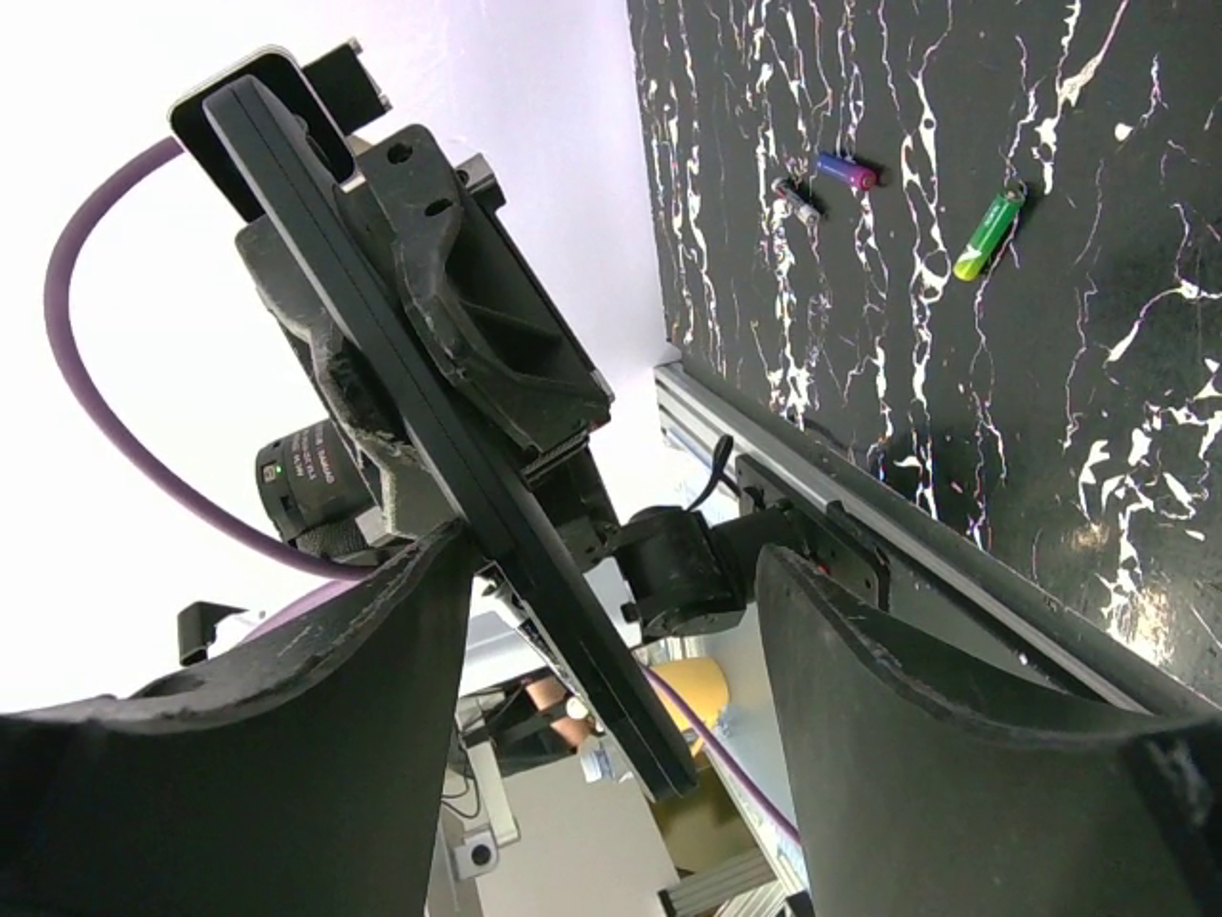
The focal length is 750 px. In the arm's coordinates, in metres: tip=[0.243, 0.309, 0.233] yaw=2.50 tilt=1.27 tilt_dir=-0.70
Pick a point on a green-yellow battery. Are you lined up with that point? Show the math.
Green-yellow battery: pixel (1003, 209)
Where the gripper would land if lowered vertically: (609, 563)
Gap right in the picture ~ -0.134 m, ignoring height (the point only appears right of the landing spot because of the viewpoint)
Gap up in the picture ~ -0.024 m, ignoring height (the point only appears above the landing spot because of the viewpoint)
Picture right, in the arm's axes = (cos(yaw), sin(yaw)) = (cos(2.50), sin(2.50)) = (-0.801, 0.598)
Picture up, in the arm's axes = (-sin(yaw), cos(yaw)) = (-0.598, -0.801)
Move = gap right * picture right + gap up * picture up = -0.134 * (-0.801, 0.598) + (-0.024) * (-0.598, -0.801) = (0.122, -0.061) m
New position = tip + move = (0.243, 0.309) + (0.122, -0.061) = (0.365, 0.248) m
Distance to move = sqrt(0.122**2 + (-0.061)**2) = 0.136 m
Lined up (within 0.02 m)? 0.136 >= 0.02, so no
